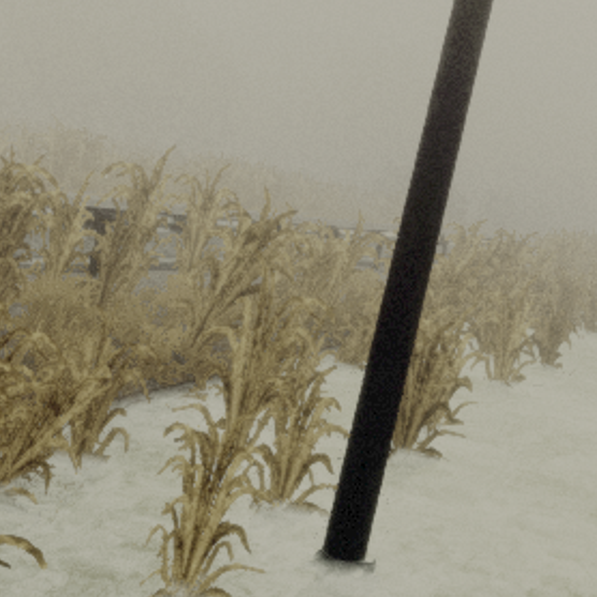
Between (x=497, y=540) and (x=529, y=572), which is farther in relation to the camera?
(x=497, y=540)

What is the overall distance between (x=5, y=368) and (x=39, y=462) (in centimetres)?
92

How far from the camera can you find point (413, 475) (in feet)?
24.7

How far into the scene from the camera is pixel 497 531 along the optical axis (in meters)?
6.62

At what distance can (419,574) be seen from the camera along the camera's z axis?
5.72 metres

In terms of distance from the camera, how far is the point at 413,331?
15.1ft

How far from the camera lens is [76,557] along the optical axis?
5288 millimetres

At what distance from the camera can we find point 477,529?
6.60m

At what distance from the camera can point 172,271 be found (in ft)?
39.0

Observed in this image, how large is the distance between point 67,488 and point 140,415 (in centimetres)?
116

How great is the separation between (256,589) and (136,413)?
2286mm

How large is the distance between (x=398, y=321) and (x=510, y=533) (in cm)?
315

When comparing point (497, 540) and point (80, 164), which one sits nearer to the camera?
point (497, 540)

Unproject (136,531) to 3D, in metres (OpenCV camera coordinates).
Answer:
(-1.07, 1.58, 5.69)

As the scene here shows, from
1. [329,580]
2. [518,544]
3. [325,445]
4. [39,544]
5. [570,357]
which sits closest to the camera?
[329,580]

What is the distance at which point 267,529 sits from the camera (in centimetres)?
556

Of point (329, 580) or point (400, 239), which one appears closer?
point (400, 239)

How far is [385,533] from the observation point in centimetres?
625

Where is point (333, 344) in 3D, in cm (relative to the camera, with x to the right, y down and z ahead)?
(56, 59, 1010)

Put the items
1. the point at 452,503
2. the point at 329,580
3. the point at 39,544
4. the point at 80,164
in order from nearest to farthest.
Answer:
the point at 329,580
the point at 39,544
the point at 452,503
the point at 80,164

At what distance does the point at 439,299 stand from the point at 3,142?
14864mm
